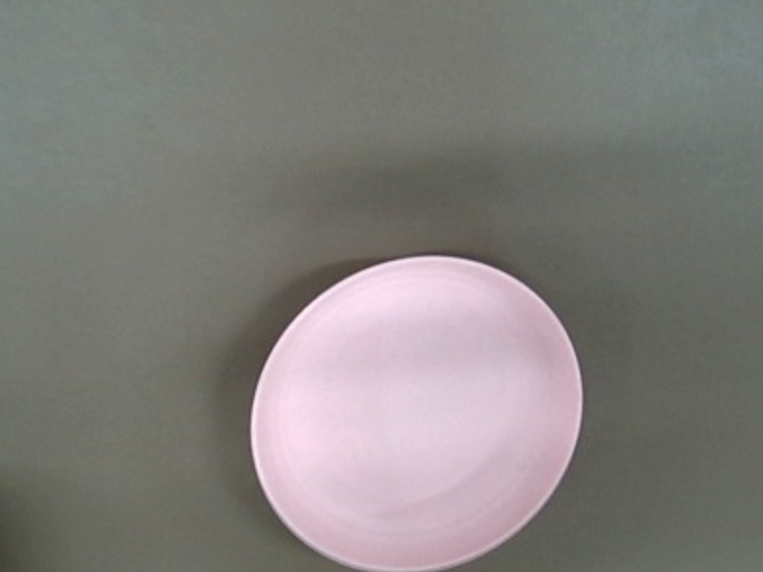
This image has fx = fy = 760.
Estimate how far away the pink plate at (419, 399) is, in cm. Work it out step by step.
Real size ≈ 19.9 cm
Opposite edges: (297, 534), (535, 296)
Apparent size = √((535 - 297)² + (534 - 296)²) = 337 px
Depth = focal length · real size / apparent size = 760 · 19.9 / 337 = 44.9 cm
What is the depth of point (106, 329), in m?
0.421
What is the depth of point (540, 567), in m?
0.515
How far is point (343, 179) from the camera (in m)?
0.423
